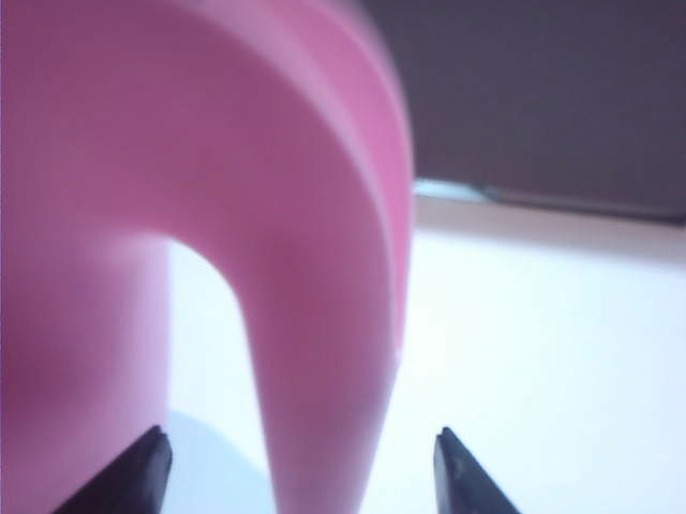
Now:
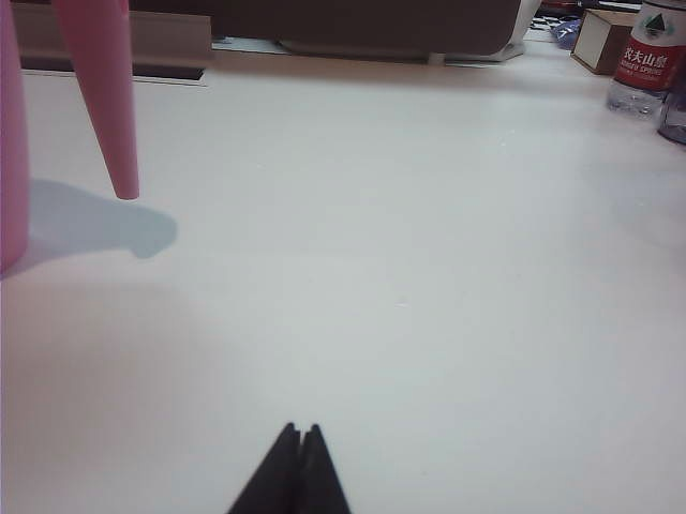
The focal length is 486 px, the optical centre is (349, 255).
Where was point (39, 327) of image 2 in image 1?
out of view
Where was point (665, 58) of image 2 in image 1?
out of view
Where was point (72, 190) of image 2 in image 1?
[218, 437]
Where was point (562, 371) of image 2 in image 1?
out of view
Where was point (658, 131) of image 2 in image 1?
out of view
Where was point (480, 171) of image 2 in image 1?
out of view
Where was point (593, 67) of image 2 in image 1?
out of view
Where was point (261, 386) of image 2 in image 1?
out of view
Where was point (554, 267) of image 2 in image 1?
out of view
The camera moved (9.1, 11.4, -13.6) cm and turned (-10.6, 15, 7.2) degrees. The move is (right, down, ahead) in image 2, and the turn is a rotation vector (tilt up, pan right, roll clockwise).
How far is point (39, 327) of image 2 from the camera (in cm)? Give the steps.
In image 1: out of view, so can't triangulate
Depth ≈ 27.2 cm
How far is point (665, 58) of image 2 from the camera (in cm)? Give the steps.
In image 1: out of view, so can't triangulate
Depth ≈ 58.0 cm
